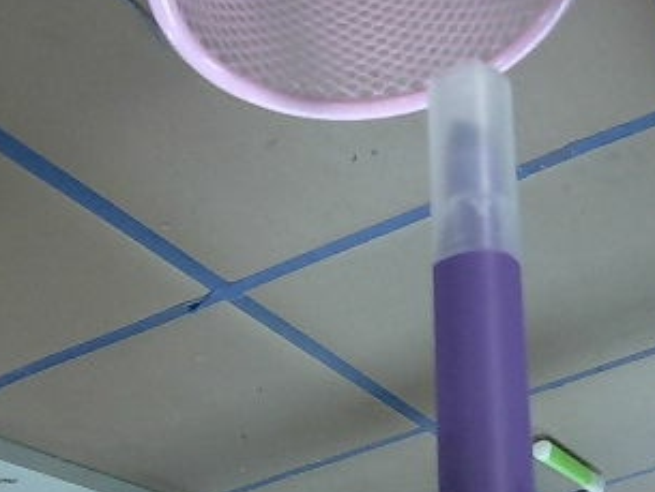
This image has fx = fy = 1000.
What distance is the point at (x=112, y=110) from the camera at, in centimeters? ~36.9 centimeters
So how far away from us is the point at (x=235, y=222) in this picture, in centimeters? ~43.9 centimeters
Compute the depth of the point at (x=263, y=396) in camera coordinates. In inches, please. ~23.5 inches
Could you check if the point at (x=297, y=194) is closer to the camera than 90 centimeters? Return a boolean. True
